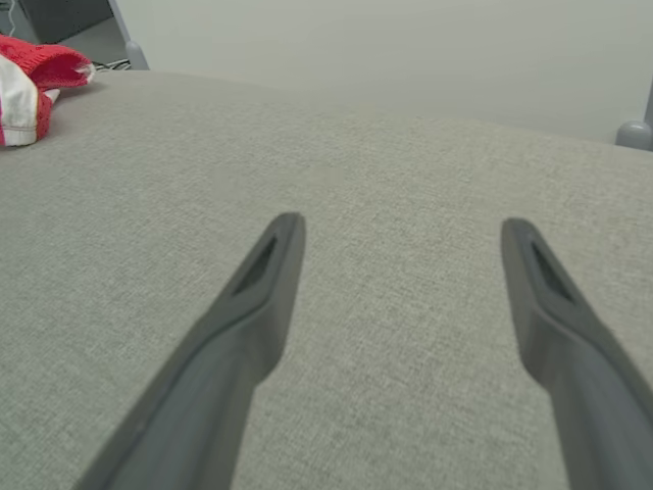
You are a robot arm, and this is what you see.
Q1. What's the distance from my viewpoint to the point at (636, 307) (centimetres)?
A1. It's roughly 19.1 cm from the lens.

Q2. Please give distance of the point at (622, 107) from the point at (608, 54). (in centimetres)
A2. Estimated: 6.6 cm.

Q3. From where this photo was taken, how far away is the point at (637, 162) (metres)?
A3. 0.278 m.

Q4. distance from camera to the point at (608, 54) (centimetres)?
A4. It's 49.7 cm away.

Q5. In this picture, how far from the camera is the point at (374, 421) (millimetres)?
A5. That's 179 mm.

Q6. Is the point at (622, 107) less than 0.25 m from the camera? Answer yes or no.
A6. No

